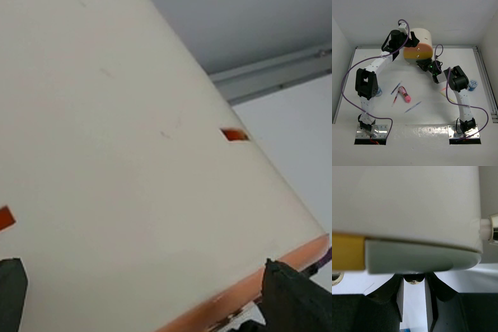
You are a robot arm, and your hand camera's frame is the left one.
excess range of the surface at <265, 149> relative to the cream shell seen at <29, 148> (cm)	39.0
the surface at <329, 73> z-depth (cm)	70.4
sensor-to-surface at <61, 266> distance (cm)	15.8
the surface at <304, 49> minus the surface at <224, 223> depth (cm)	53.8
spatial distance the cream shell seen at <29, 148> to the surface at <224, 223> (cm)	7.4
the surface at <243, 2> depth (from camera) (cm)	54.9
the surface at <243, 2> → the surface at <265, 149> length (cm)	15.9
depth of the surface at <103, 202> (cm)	16.9
